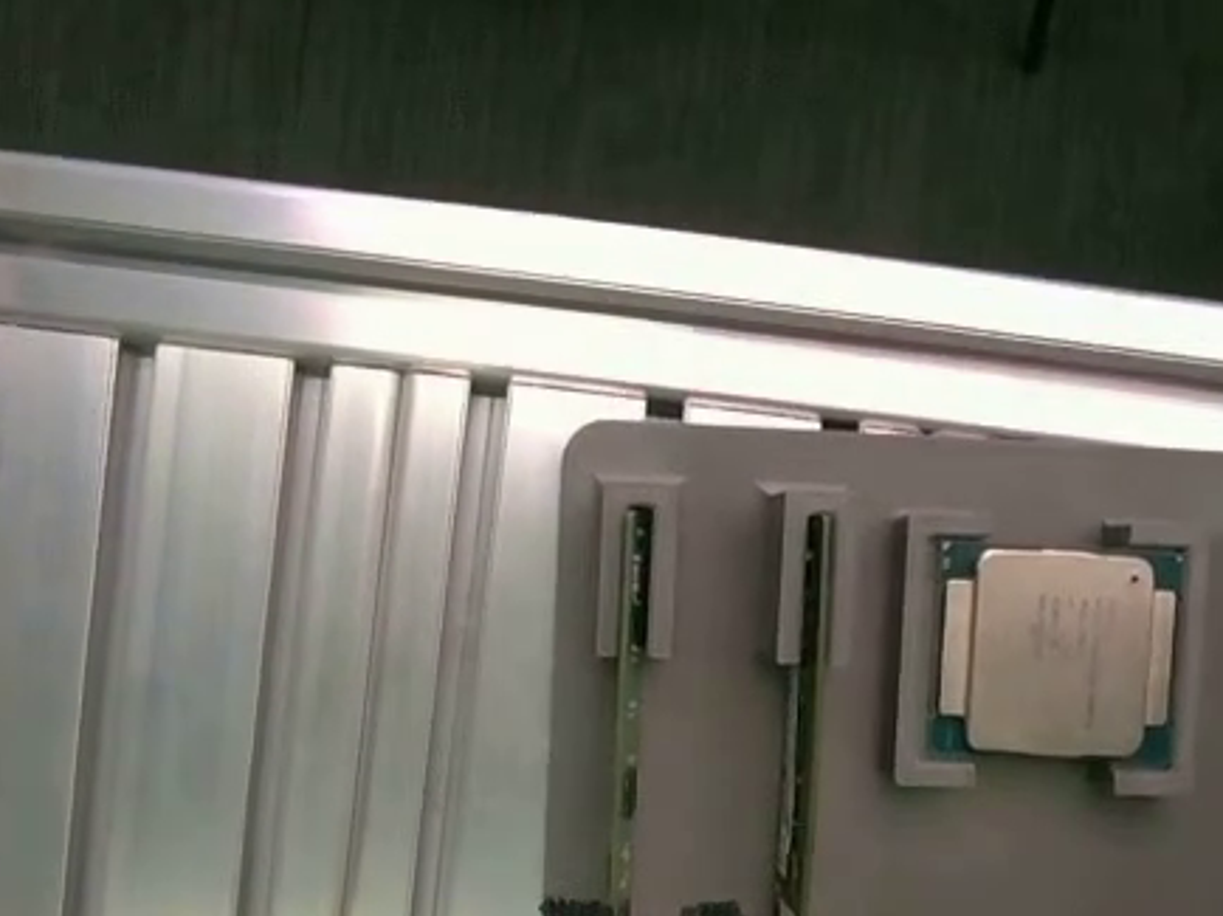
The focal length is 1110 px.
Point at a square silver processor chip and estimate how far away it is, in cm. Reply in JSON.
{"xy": [1063, 618], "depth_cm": 23.1}
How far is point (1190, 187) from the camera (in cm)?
109.6
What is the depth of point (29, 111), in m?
1.059
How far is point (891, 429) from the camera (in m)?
0.252
